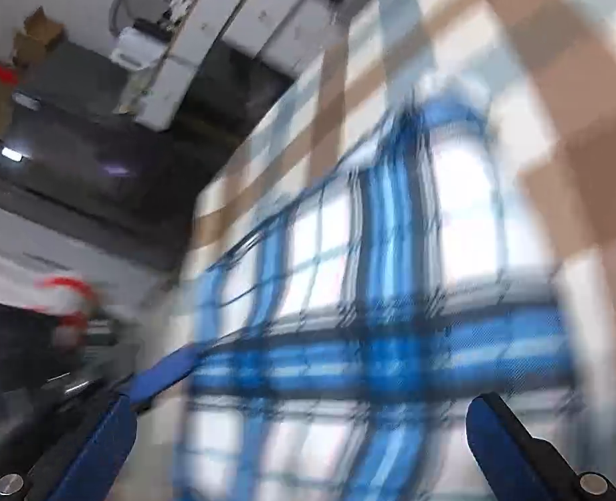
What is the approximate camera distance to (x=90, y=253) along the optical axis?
2.46 meters

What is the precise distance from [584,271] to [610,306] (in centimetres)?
2.1

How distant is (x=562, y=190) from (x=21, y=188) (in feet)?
8.52

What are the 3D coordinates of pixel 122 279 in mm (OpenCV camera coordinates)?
(-1286, 194, 2671)

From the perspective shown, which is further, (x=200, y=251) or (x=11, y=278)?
(x=11, y=278)

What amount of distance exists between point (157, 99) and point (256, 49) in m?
0.48

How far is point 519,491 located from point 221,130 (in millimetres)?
1958

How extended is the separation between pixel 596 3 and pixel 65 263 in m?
3.04

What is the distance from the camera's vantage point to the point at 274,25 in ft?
4.43

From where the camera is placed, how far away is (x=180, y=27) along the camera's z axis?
135.1 centimetres

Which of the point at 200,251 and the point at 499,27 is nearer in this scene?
the point at 499,27

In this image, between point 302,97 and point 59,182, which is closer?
point 302,97

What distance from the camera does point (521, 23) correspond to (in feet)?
0.76

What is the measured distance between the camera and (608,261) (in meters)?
0.14

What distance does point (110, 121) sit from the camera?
165.1 cm

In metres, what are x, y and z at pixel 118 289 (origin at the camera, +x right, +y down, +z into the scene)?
(-1.366, 0.274, 2.763)

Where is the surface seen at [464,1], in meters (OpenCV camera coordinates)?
(0.141, -0.226, 0.305)

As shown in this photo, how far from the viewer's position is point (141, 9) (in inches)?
62.80

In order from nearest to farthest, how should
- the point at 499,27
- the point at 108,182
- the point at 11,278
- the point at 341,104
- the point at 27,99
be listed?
the point at 499,27, the point at 341,104, the point at 27,99, the point at 108,182, the point at 11,278

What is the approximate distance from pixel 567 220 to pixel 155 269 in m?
2.66

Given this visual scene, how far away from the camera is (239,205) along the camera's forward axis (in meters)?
0.58

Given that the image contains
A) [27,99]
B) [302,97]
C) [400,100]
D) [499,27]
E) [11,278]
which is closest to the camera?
[499,27]

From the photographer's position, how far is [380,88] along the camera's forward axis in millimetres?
371
